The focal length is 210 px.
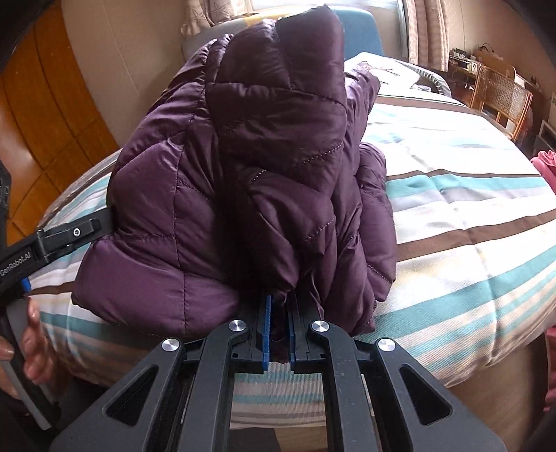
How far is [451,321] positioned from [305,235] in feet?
0.37

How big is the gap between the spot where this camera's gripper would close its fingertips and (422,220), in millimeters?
128

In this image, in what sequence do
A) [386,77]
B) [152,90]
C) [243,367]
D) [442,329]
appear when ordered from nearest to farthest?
[243,367]
[442,329]
[386,77]
[152,90]

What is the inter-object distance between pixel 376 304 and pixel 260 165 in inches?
4.36

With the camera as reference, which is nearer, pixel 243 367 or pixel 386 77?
pixel 243 367

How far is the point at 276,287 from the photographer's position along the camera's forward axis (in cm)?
10.9

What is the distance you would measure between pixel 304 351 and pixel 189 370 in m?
0.04

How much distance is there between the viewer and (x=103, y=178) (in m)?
0.37

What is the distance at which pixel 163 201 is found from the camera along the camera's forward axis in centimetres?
10.3

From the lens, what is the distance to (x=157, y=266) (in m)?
0.11

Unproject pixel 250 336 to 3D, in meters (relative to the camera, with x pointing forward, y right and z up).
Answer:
(0.081, -0.011, -0.044)

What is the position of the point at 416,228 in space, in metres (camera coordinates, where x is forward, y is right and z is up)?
(0.146, 0.111, 0.002)

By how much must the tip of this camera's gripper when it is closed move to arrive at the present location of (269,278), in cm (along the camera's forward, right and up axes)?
(-2.0, -0.5, 1.2)

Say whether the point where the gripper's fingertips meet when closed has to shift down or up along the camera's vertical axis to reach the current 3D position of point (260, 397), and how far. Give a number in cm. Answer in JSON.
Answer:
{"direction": "down", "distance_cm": 6.6}

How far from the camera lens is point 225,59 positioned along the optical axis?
0.10m

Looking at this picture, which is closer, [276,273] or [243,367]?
[243,367]

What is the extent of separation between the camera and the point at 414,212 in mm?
156

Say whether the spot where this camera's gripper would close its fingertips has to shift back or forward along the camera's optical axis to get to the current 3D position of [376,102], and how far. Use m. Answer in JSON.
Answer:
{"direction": "forward", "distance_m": 0.192}

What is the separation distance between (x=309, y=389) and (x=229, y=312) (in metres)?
0.07

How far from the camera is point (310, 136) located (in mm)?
102

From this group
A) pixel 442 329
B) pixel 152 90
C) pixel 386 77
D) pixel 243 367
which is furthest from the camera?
pixel 152 90

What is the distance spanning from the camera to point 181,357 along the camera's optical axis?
63 mm

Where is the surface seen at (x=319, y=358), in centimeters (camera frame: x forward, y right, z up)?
(6.8, 1.5, -4.7)

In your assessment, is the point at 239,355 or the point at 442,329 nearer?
the point at 239,355

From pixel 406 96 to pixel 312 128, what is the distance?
426mm

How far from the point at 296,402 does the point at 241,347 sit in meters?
0.07

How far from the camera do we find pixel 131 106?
108.4 cm
